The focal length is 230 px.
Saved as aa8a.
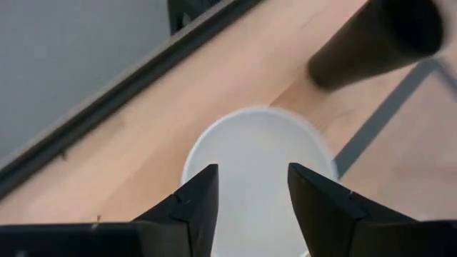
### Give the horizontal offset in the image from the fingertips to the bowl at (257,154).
21mm to the right

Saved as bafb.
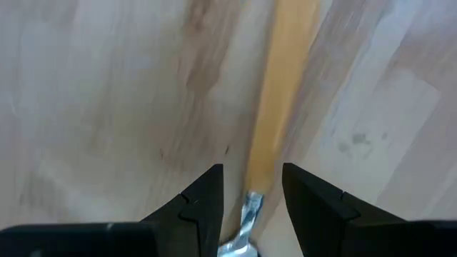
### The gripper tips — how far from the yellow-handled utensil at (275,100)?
Around 35mm

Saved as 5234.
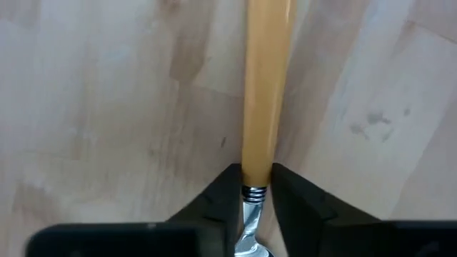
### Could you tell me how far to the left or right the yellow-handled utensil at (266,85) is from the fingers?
3mm to the right

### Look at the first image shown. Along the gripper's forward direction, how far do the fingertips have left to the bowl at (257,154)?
Around 153mm

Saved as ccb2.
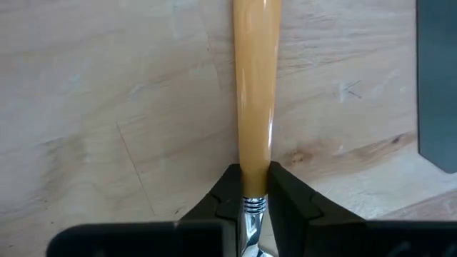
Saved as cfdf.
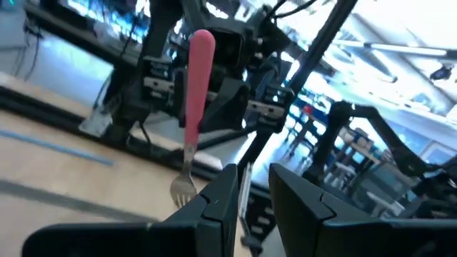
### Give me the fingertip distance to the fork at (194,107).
Around 101mm

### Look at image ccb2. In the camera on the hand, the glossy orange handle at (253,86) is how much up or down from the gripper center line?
42mm up

